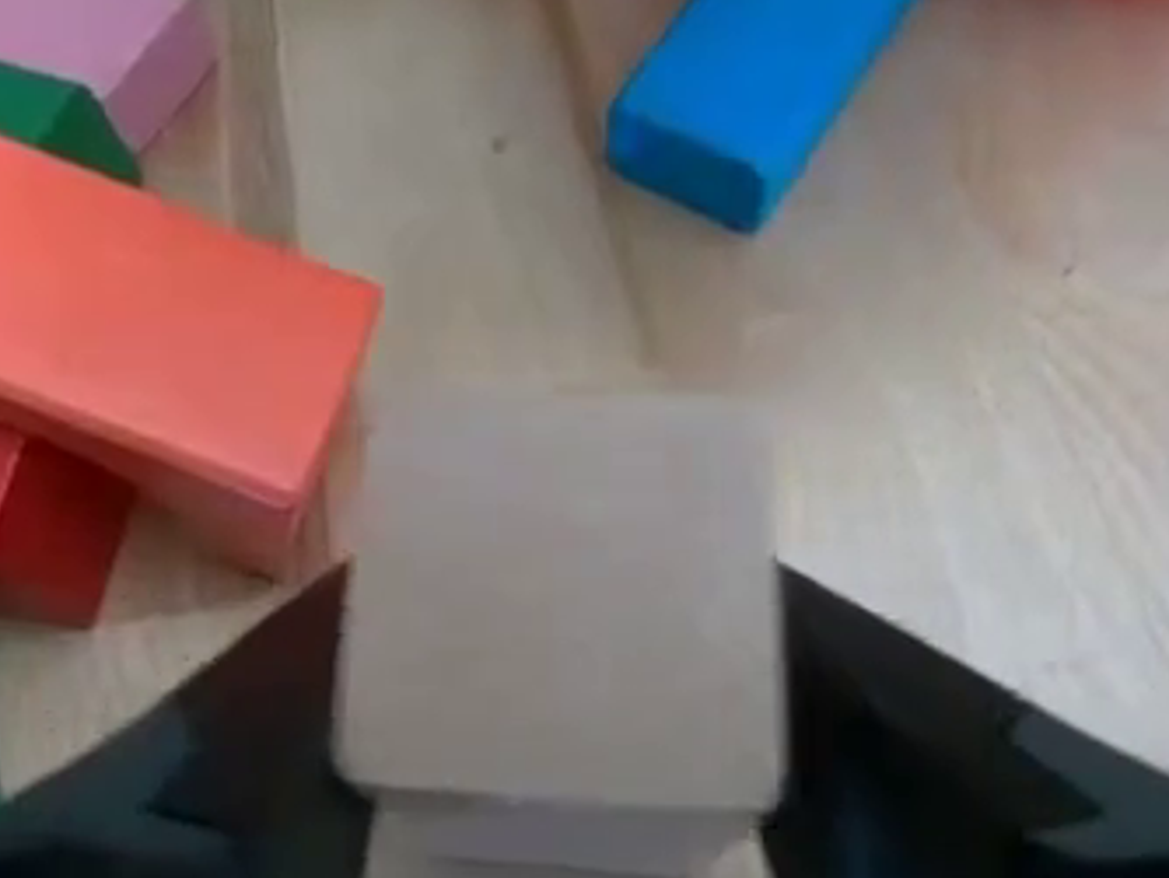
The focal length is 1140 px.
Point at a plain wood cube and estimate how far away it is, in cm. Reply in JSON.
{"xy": [554, 634], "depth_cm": 8.0}
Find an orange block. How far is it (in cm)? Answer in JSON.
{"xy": [75, 302], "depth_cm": 12.5}
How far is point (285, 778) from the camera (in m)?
0.07
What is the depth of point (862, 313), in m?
0.15
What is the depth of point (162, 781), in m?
0.06
